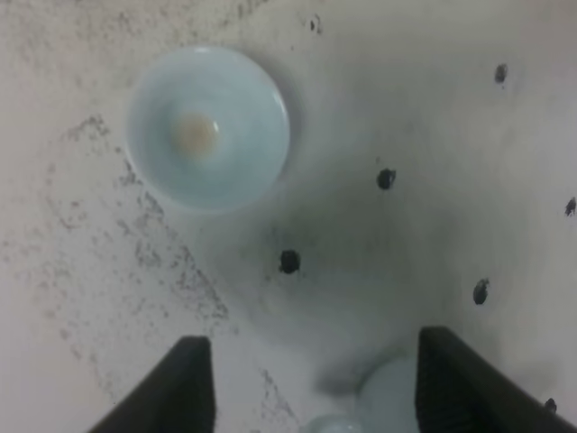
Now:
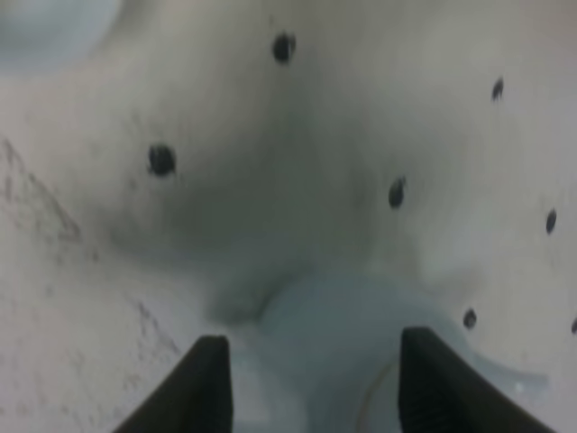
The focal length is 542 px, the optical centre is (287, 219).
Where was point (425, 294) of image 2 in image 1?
hidden
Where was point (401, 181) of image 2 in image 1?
[484, 283]
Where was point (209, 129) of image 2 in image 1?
[326, 238]
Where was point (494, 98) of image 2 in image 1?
[567, 215]
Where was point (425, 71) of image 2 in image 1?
[506, 192]
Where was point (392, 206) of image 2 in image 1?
[476, 303]
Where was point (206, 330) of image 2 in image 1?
[313, 398]
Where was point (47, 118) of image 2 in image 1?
[214, 230]
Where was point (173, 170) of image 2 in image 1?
[298, 269]
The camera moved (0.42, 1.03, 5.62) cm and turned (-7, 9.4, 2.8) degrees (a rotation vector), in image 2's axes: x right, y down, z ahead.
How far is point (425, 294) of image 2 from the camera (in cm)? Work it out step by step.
Same point in image 1: hidden, so can't triangulate
Depth ≈ 26.4 cm
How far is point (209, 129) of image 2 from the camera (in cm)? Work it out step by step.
Same point in image 1: (326, 238)
Lens distortion: small
With the camera's turn undone = (326, 238) rotated by (7, -9.4, -2.8) degrees = (236, 172)
Parallax in y = 172 - 129 = 43 px
Pixels from centre = 172 - 219 = -47 px
Depth = (focal length × move down - pixels from centre × move ahead) / parallax = (542 × 1.03 - (-47) × 5.62) / 43 = (558.26 - (-264.14)) / 43 = 822.4 / 43 = 19.1 cm
